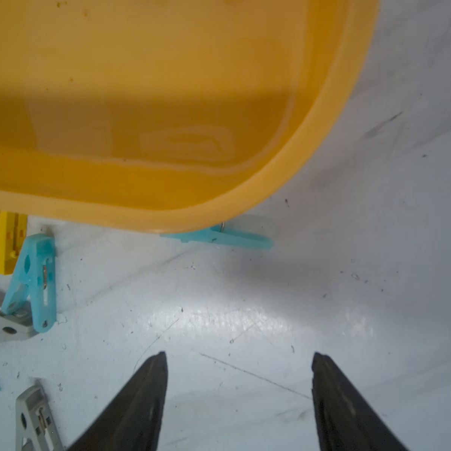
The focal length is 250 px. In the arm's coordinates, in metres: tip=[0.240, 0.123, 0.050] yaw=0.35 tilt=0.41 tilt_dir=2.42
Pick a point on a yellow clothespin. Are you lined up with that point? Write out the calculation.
Yellow clothespin: pixel (4, 232)
Where the gripper would land: (257, 320)
Gap right in the picture ≈ -0.147 m
Gap up in the picture ≈ 0.040 m
Picture right, in the arm's axes = (cos(yaw), sin(yaw)) = (cos(0.35), sin(0.35)) = (0.939, 0.343)
Picture up, in the arm's axes = (-sin(yaw), cos(yaw)) = (-0.343, 0.939)
Move = gap right × picture right + gap up × picture up = -0.147 × (0.939, 0.343) + 0.040 × (-0.343, 0.939) = (-0.152, -0.013) m
New position = tip + move = (0.240, 0.123) + (-0.152, -0.013) = (0.088, 0.110) m
Distance to move = √((-0.152)² + (-0.013)²) = 0.153 m
Lined up (within 0.02 m)? 0.153 ≥ 0.02, so no
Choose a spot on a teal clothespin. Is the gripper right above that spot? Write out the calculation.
Teal clothespin: pixel (31, 285)
Where the gripper would land: (257, 320)
Gap right in the picture ≈ -0.132 m
Gap up in the picture ≈ 0.012 m
Picture right, in the arm's axes = (cos(yaw), sin(yaw)) = (cos(0.35), sin(0.35)) = (0.939, 0.343)
Picture up, in the arm's axes = (-sin(yaw), cos(yaw)) = (-0.343, 0.939)
Move = gap right × picture right + gap up × picture up = -0.132 × (0.939, 0.343) + 0.012 × (-0.343, 0.939) = (-0.128, -0.034) m
New position = tip + move = (0.240, 0.123) + (-0.128, -0.034) = (0.112, 0.089) m
Distance to move = √((-0.128)² + (-0.034)²) = 0.132 m
Lined up (within 0.02 m)? 0.132 ≥ 0.02, so no
